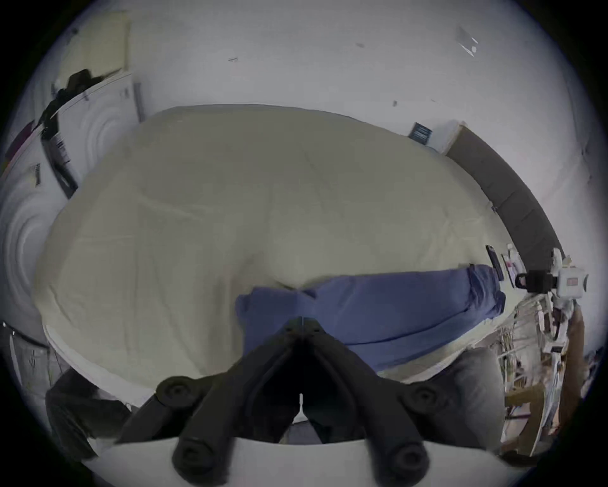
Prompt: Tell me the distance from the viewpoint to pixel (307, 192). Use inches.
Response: The distance from the camera to pixel (307, 192) is 15 in.

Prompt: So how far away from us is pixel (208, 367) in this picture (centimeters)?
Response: The estimated depth of pixel (208, 367) from the camera is 17 cm.

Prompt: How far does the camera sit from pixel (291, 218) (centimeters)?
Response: Pixel (291, 218) is at a depth of 33 cm.

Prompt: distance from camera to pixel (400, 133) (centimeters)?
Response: Looking through the camera, pixel (400, 133) is about 101 cm away.

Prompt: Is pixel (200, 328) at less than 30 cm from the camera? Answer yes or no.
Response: yes

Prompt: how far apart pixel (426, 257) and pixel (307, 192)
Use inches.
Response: The distance of pixel (426, 257) from pixel (307, 192) is about 12 in.

